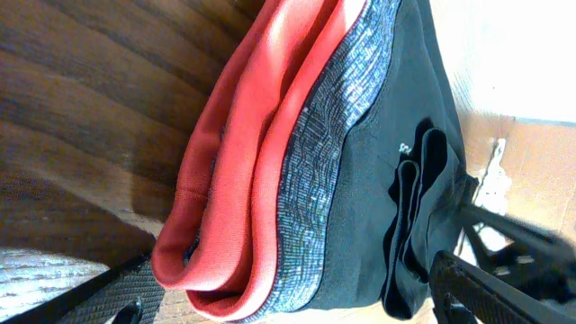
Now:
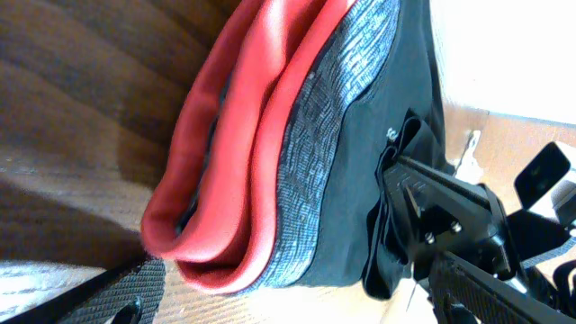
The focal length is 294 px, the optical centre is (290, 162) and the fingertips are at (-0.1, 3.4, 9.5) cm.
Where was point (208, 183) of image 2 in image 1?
[209, 218]
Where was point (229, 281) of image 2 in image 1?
[234, 309]
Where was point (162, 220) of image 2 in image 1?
[170, 252]
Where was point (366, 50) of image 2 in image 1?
[361, 79]
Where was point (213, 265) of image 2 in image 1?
[218, 295]
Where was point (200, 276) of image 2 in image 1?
[206, 305]
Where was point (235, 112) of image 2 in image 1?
[233, 149]
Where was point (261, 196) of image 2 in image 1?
[261, 226]
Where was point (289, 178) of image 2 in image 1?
[289, 206]
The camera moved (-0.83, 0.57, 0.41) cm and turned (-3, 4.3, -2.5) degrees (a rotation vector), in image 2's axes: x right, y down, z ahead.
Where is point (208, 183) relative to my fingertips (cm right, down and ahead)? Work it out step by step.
In image 1: (209, 218)
Lens distortion: small
Without the rotation = (209, 218) rotated by (3, -4.3, 2.5) degrees = (183, 199)
Shift in x = 183 - 208 = -25 px
Pixels from centre = 183 - 290 = -107 px
Depth = (focal length * move right - pixels from centre * move ahead) / shift = (294 * (-0.83) - (-107) * 0.41) / (-25) = (-244.02 - (-43.87)) / (-25) = -200.15 / (-25) = 8.0 cm
Right of the camera = (x - centre x) * depth / focal length = (208 - 290) * 8.0 / 294 = -2.2 cm
Down from the camera = (y - centre y) * depth / focal length = (183 - 162) * 8.0 / 294 = 0.6 cm
From the fingertips = (right, down, depth) - fingertips = (-2.2, 0.6, 8.0) - (-0.1, 3.4, 9.5) = (-2.1, -2.8, -1.5) cm
Between the fingers? no
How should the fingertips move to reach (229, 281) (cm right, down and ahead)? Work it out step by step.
In image 1: (234, 309)
Lens distortion: small
Without the rotation = (234, 309) rotated by (3, -4.3, 2.5) degrees = (206, 290)
Shift in x = 206 - 229 = -23 px
Pixels from centre = 206 - 290 = -84 px
Depth = (focal length * move right - pixels from centre * move ahead) / shift = (294 * (-0.83) - (-84) * 0.41) / (-23) = (-244.02 - (-34.44)) / (-23) = -209.58 / (-23) = 9.1 cm
Right of the camera = (x - centre x) * depth / focal length = (229 - 290) * 9.1 / 294 = -1.9 cm
Down from the camera = (y - centre y) * depth / focal length = (281 - 162) * 9.1 / 294 = 3.7 cm
From the fingertips = (right, down, depth) - fingertips = (-1.9, 3.7, 9.1) - (-0.1, 3.4, 9.5) = (-1.8, 0.3, -0.4) cm
Between the fingers? yes
